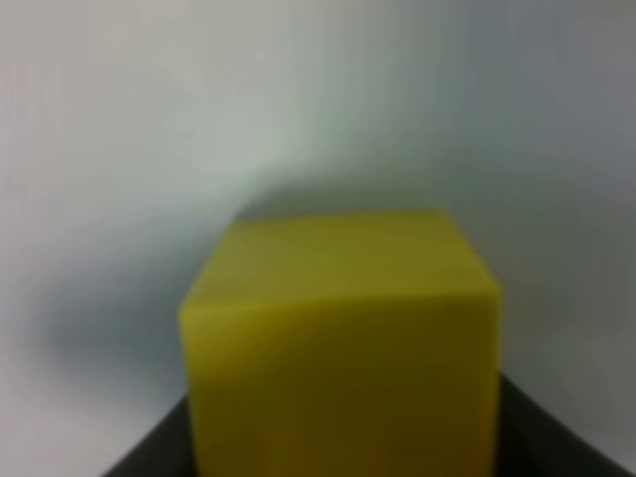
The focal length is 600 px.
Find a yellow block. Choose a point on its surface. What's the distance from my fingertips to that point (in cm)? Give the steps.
Where the fingertips would meet: pixel (332, 390), depth ≈ 12.0 cm
Yellow block: pixel (344, 349), depth ≈ 8.1 cm
Ahead = object depth − fingertip depth = 8.1 − 12.0 = -3.9 cm
Right of the fingertips ≈ 0.1 cm
Down from the fingertips ≈ -1.5 cm
Straight-line distance = √(ahead² + right² + down²) = √((-3.9)² + 0.1² + (-1.5)²) = 4.2 cm
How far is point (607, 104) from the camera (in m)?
0.100
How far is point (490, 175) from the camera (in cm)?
10.5
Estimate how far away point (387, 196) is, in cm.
10.7
